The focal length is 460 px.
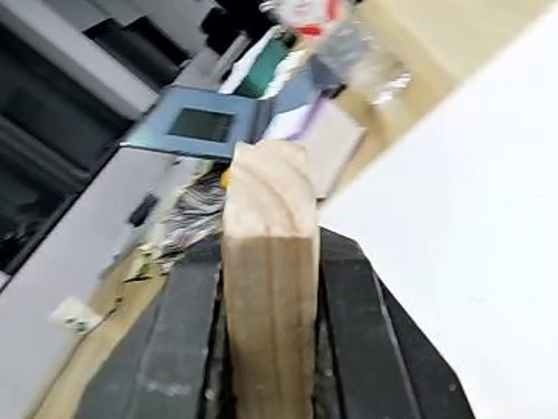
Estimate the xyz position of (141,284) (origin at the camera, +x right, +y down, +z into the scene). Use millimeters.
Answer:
(-269, 147, 897)

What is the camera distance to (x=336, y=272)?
7.6 cm

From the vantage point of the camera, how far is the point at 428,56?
1.733 ft

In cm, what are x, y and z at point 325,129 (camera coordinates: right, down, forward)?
(4.9, -8.4, 49.7)

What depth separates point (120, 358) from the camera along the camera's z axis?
0.06 m

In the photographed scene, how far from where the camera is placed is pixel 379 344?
0.06 metres

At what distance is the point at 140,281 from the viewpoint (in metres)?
0.93

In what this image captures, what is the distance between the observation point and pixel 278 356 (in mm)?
71

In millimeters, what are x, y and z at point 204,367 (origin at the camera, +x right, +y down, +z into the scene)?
(-10, 21, 60)

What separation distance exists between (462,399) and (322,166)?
437 millimetres

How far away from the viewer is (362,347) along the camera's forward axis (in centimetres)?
6.2

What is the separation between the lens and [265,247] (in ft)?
0.21

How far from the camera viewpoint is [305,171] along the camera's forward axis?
0.264 feet
